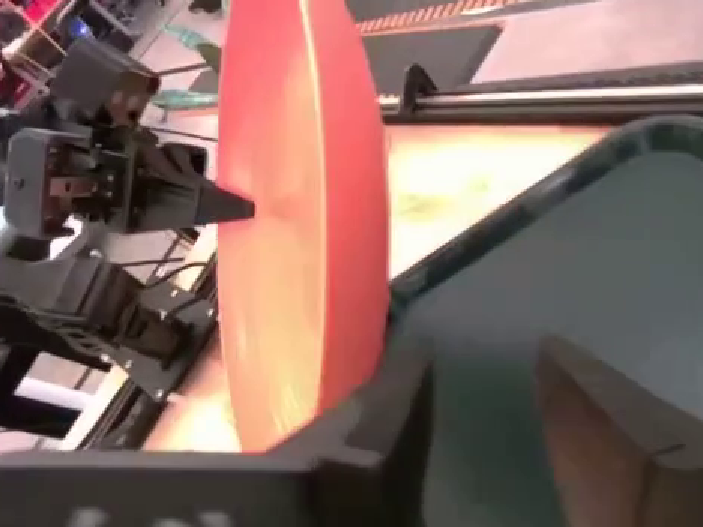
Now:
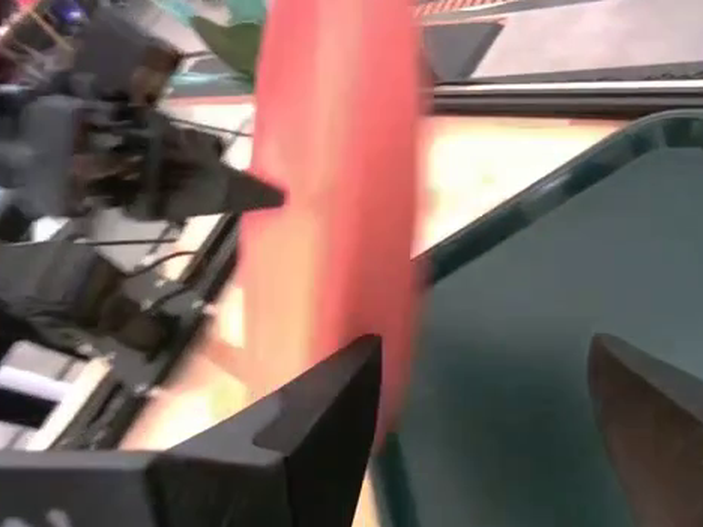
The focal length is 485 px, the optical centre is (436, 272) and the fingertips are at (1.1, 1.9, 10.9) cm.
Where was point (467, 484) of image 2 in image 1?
[465, 481]
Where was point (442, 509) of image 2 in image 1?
[443, 506]
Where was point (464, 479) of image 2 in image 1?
[462, 477]
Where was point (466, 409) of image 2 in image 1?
[462, 409]
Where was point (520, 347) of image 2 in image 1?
[512, 348]
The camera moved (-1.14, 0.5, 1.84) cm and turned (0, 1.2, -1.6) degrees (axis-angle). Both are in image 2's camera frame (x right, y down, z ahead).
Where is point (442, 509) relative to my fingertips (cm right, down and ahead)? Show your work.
Match in image 1: (443, 506)
Lens distortion: small
Without the rotation = (443, 506) rotated by (0, -1.2, 1.6) degrees = (426, 506)
Disparity in x = 426 - 442 = -16 px
Pixels from centre = 426 - 436 = -10 px
Depth = (focal length * move right - pixels from centre * move ahead) / disparity = (485 * (-1.14) - (-10) * 1.84) / (-16) = (-552.9 - (-18.4)) / (-16) = -534.5 / (-16) = 33.4 cm
Right of the camera = (x - centre x) * depth / focal length = (442 - 436) * 33.4 / 485 = 0.4 cm
Down from the camera = (y - centre y) * depth / focal length = (509 - 272) * 33.4 / 485 = 16.3 cm
From the fingertips = (right, down, depth) - fingertips = (0.4, 16.3, 33.4) - (1.1, 1.9, 10.9) = (-0.7, 14.4, 22.5) cm
Would the fingertips close on that exact spot? no
